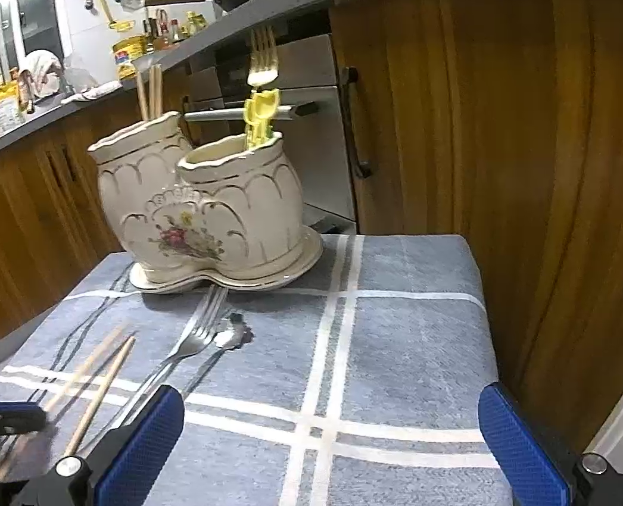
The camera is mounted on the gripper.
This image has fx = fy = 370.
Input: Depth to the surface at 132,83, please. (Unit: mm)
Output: 1124
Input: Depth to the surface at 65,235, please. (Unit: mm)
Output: 1162
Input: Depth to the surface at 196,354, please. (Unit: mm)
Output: 249
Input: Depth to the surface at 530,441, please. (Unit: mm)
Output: 69
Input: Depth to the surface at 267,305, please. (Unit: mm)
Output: 285
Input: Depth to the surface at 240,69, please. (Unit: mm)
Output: 632
